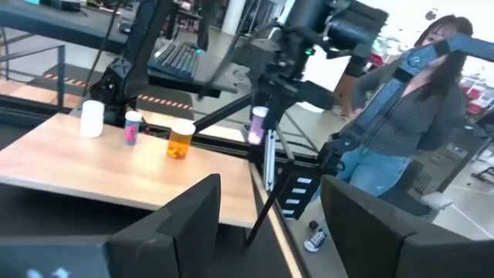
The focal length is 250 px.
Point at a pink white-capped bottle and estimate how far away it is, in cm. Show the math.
Location: (257, 130)
Endpoints: (254, 144), (261, 107)
Size in the image = sqrt((261 - 254)^2 + (144 - 107)^2) = 38 px
True size ≈ 6.6 cm
Depth = focal length * true size / size in the image = 250 * 6.6 / 38 = 43.4 cm
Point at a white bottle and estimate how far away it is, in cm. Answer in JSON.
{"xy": [93, 120], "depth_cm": 43.8}
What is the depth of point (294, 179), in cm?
72.9
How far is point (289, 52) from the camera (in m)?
0.36
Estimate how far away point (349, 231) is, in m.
0.08
